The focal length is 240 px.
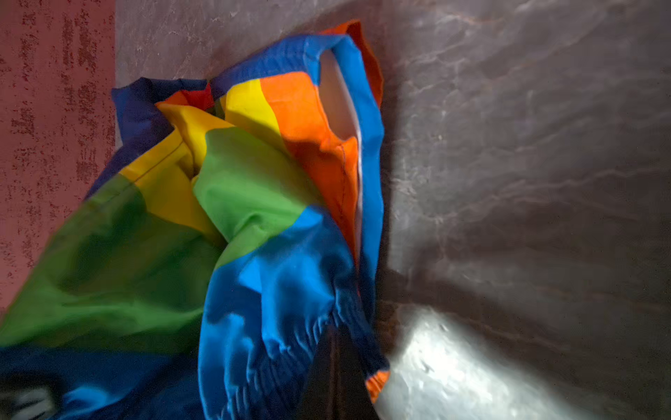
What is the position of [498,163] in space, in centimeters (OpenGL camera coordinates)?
(6.3, 1.4, -8.8)

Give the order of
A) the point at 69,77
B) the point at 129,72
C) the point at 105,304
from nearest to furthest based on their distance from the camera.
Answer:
the point at 105,304
the point at 129,72
the point at 69,77

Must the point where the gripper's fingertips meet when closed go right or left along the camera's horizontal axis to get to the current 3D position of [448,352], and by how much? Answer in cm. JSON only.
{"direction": "right", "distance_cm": 5.2}

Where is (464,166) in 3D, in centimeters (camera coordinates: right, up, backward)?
(5.4, 1.4, -9.5)

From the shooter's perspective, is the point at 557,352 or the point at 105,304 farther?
the point at 105,304

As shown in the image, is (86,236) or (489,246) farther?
(86,236)

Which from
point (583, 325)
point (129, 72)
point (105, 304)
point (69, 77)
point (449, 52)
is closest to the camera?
point (583, 325)

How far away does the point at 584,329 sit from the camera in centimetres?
7.6

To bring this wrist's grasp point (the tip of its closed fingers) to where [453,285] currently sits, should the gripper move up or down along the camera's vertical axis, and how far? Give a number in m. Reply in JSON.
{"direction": "up", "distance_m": 0.018}

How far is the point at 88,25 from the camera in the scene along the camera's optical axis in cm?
44.2

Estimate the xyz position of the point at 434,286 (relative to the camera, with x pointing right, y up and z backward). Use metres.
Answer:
(0.046, -0.034, -0.105)

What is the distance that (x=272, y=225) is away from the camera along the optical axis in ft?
0.391

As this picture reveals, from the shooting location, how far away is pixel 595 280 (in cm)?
7.4

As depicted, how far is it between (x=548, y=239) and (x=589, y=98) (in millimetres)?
43

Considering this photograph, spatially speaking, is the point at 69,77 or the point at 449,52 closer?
the point at 449,52

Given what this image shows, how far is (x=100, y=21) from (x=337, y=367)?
2.286ft

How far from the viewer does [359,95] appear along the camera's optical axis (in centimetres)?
9.8

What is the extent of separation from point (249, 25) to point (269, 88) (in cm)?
9.5

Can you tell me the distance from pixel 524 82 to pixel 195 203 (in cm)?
16.9

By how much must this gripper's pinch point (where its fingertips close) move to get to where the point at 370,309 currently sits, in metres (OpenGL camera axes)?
(0.021, 0.002, -0.023)

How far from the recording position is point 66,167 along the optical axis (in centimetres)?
46.0

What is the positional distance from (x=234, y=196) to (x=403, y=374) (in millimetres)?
118

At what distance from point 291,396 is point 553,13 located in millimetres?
155

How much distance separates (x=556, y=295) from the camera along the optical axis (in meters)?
0.080

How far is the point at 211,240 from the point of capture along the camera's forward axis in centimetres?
15.0

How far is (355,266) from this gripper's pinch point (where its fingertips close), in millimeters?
30

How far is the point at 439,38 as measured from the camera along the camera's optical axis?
0.099 meters
